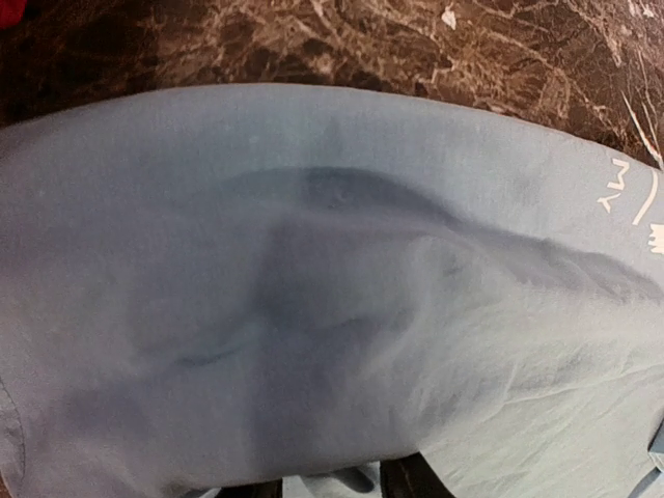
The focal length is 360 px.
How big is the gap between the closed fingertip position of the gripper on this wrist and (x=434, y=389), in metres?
0.033

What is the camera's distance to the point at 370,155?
9.1cm

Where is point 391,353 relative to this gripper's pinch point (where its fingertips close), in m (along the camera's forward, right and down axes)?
(0.001, 0.016, -0.026)

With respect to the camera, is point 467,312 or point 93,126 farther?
point 467,312

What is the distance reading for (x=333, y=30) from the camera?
0.285ft

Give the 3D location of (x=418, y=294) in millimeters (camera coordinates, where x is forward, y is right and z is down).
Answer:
(94, 26, 12)

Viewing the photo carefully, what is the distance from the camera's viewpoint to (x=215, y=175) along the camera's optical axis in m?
0.084

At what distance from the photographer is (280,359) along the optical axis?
89 mm

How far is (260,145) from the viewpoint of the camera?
8.5cm

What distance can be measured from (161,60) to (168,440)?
4.06 inches

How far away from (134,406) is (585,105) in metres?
0.192

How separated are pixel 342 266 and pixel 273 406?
4.2 centimetres

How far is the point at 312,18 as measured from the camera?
8.5cm

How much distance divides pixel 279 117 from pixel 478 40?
73 millimetres

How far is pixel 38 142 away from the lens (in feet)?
0.234

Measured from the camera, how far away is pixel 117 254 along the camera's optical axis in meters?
0.081

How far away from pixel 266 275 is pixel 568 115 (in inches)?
4.89

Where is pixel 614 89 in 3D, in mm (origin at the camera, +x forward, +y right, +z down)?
(114, 134, -74)

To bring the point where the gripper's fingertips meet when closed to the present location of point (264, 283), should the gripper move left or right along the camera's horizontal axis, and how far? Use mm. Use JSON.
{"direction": "left", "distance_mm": 17}

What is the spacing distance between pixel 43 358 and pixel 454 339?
0.121 m

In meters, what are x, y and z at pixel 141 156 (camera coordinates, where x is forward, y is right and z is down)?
(0.079, -0.045, -0.023)

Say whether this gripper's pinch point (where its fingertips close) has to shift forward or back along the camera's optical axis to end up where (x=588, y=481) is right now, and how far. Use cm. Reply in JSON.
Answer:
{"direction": "forward", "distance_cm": 4.5}

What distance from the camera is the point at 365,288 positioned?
0.092 metres
